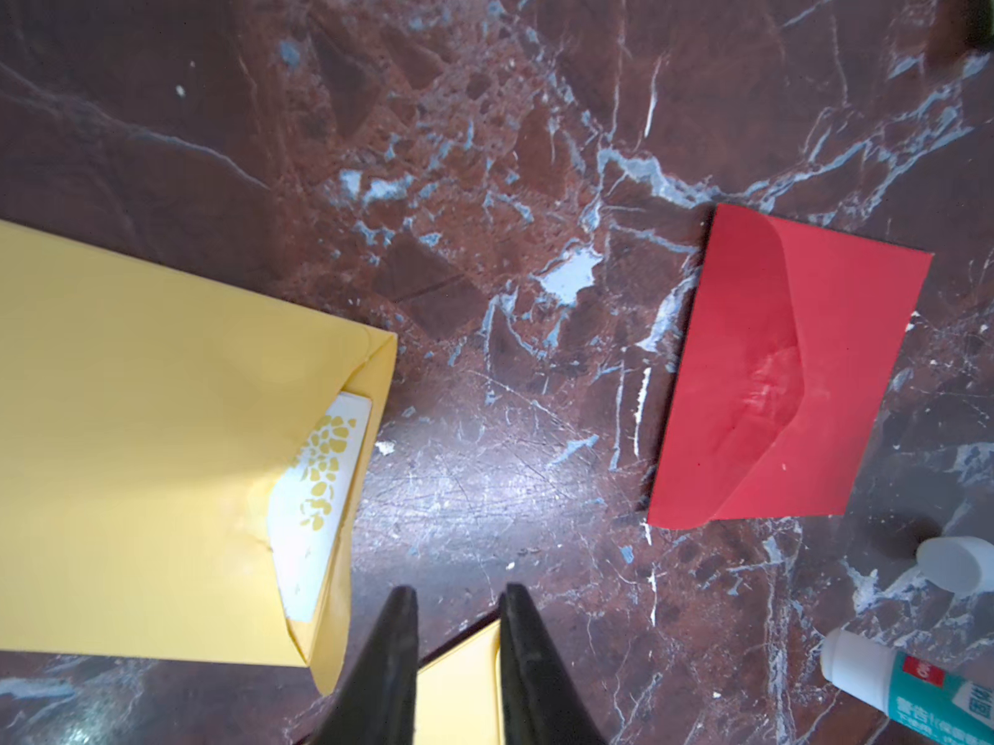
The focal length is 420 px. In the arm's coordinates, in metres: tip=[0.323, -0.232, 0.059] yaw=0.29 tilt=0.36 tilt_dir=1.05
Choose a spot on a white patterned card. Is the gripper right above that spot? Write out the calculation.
White patterned card: at (331, 459)
Where the gripper would land: (422, 500)
Gap right in the picture ≈ -0.028 m
Gap up in the picture ≈ 0.023 m
Picture right, in the arm's axes = (cos(yaw), sin(yaw)) = (cos(0.29), sin(0.29)) = (0.958, 0.286)
Picture up, in the arm's axes = (-sin(yaw), cos(yaw)) = (-0.286, 0.958)
Move = gap right * picture right + gap up * picture up = -0.028 * (0.958, 0.286) + 0.023 * (-0.286, 0.958) = (-0.033, 0.014) m
Goal = tip + move = (0.323, -0.232) + (-0.033, 0.014) = (0.290, -0.218) m
Length of the move = sqrt((-0.033)^2 + 0.014^2) = 0.036 m
Lined up (within 0.02 m)? 0.036 >= 0.02, so no
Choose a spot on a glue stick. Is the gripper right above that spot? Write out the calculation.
Glue stick: at (935, 702)
Where the gripper would land: (422, 500)
Gap right in the picture ≈ 0.171 m
Gap up in the picture ≈ -0.070 m
Picture right, in the arm's axes = (cos(yaw), sin(yaw)) = (cos(0.29), sin(0.29)) = (0.958, 0.286)
Picture up, in the arm's axes = (-sin(yaw), cos(yaw)) = (-0.286, 0.958)
Move = gap right * picture right + gap up * picture up = 0.171 * (0.958, 0.286) + (-0.070) * (-0.286, 0.958) = (0.184, -0.018) m
Goal = tip + move = (0.323, -0.232) + (0.184, -0.018) = (0.507, -0.250) m
Length of the move = sqrt(0.184^2 + (-0.018)^2) = 0.185 m
Lined up (within 0.02 m)? 0.185 >= 0.02, so no
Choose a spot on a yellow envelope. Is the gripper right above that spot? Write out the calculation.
Yellow envelope: at (115, 394)
Where the gripper would land: (422, 500)
Gap right in the picture ≈ -0.080 m
Gap up in the picture ≈ 0.042 m
Picture right, in the arm's axes = (cos(yaw), sin(yaw)) = (cos(0.29), sin(0.29)) = (0.958, 0.286)
Picture up, in the arm's axes = (-sin(yaw), cos(yaw)) = (-0.286, 0.958)
Move = gap right * picture right + gap up * picture up = -0.080 * (0.958, 0.286) + 0.042 * (-0.286, 0.958) = (-0.089, 0.017) m
Goal = tip + move = (0.323, -0.232) + (-0.089, 0.017) = (0.234, -0.215) m
Length of the move = sqrt((-0.089)^2 + 0.017^2) = 0.091 m
Lined up (within 0.02 m)? 0.091 >= 0.02, so no
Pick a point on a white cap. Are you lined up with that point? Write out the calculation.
White cap: at (857, 660)
Where the gripper would land: (422, 500)
Gap right in the picture ≈ 0.166 m
Gap up in the picture ≈ -0.072 m
Picture right, in the arm's axes = (cos(yaw), sin(yaw)) = (cos(0.29), sin(0.29)) = (0.958, 0.286)
Picture up, in the arm's axes = (-sin(yaw), cos(yaw)) = (-0.286, 0.958)
Move = gap right * picture right + gap up * picture up = 0.166 * (0.958, 0.286) + (-0.072) * (-0.286, 0.958) = (0.180, -0.021) m
Goal = tip + move = (0.323, -0.232) + (0.180, -0.021) = (0.503, -0.253) m
Length of the move = sqrt(0.180^2 + (-0.021)^2) = 0.181 m
Lined up (within 0.02 m)? 0.181 >= 0.02, so no
